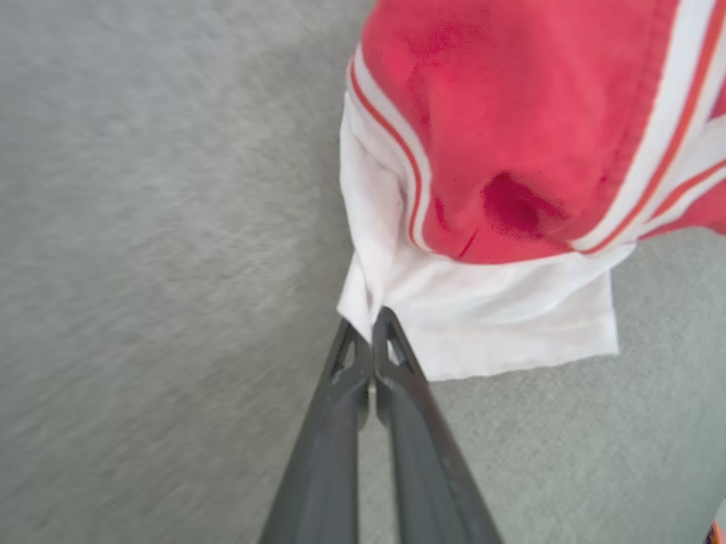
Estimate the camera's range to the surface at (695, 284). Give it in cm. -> 17.6 centimetres
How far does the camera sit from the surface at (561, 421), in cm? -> 13.8 centimetres
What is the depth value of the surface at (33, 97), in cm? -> 9.9 centimetres
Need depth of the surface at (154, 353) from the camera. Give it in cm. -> 9.8 centimetres
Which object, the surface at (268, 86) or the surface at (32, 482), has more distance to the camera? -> the surface at (268, 86)
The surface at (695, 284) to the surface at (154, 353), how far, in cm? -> 23.4 centimetres
